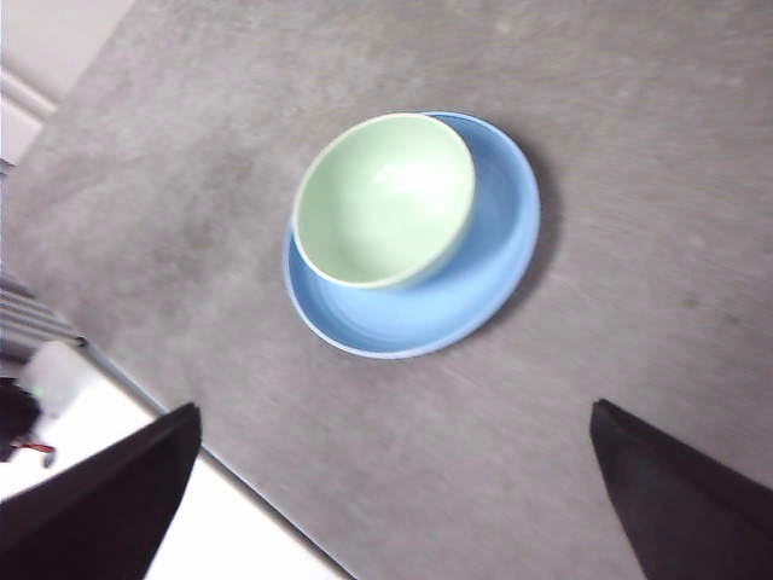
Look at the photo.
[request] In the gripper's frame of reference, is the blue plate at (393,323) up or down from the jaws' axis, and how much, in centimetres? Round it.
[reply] 9 down
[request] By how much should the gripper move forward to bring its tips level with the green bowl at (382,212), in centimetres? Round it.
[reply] 32
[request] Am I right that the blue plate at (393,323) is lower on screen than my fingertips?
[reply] no
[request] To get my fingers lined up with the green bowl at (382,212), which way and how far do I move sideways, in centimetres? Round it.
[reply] 1 left
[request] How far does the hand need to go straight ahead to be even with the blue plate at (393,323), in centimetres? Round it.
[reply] 26
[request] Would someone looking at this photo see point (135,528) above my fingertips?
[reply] no
